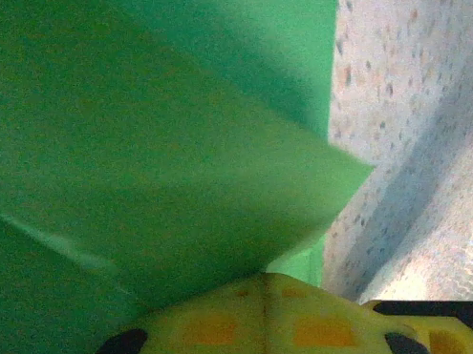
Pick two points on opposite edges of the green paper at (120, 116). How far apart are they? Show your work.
Real size ≈ 3.2 cm
Edge pixels: (41, 241), (169, 41)
Size in pixels = √((169 - 41)² + (241 - 41)²) = 237 px
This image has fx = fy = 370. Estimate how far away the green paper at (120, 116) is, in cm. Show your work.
Distance from the camera = focal length · real size / size in pixels = 370 · 3.2 / 237 = 5.0 cm
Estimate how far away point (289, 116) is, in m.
0.076
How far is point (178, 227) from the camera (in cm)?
6.4
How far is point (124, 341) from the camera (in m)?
0.060
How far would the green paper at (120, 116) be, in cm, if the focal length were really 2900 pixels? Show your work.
Distance from the camera = focal length · real size / size in pixels = 2900 · 3.2 / 237 = 39.2 cm
